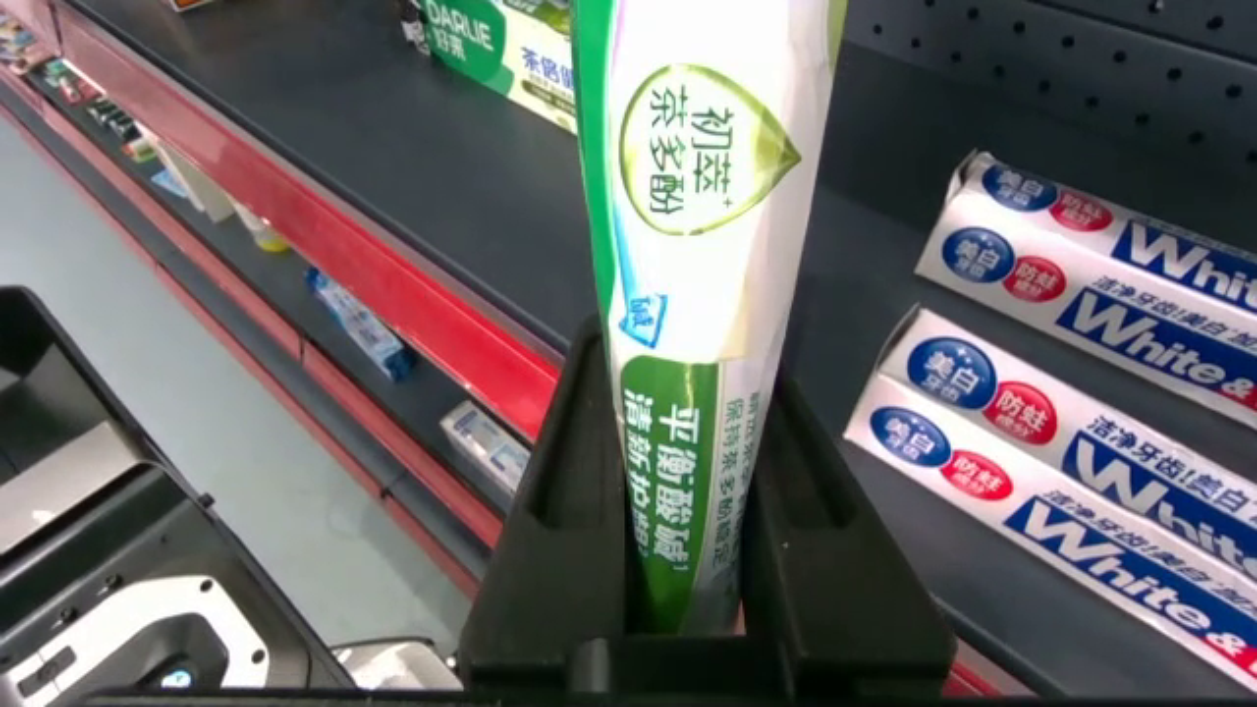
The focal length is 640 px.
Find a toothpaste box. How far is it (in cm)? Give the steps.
Pixel: (1114, 281)
Edge pixels: (1085, 348), (1141, 216)
Span in pixels = √((1141 - 1085)² + (348 - 216)²) = 143 px
Real span ≈ 5.3 cm
Distance from the camera = focal length × real span / span in pixels = 640 × 5.3 / 143 = 23.7 cm
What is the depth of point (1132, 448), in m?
0.19
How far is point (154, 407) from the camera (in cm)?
153.2
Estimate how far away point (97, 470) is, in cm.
43.2
